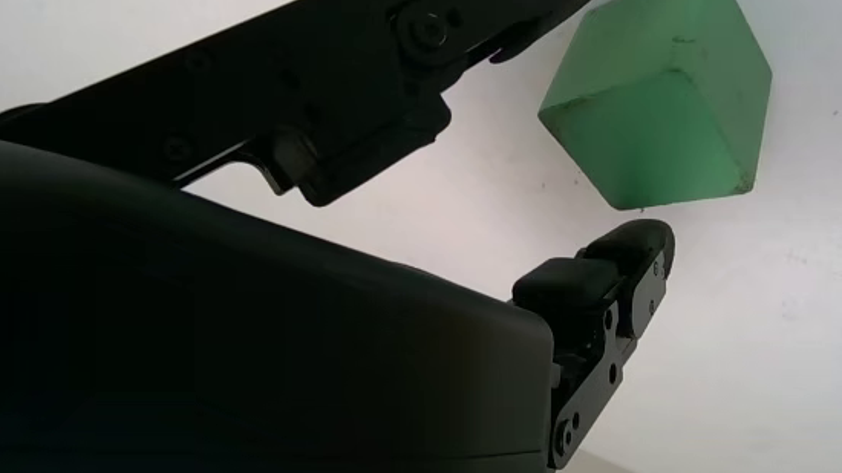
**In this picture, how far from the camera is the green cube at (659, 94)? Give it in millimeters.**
approximately 153 mm

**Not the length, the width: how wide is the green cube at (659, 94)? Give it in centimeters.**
approximately 6.8 cm

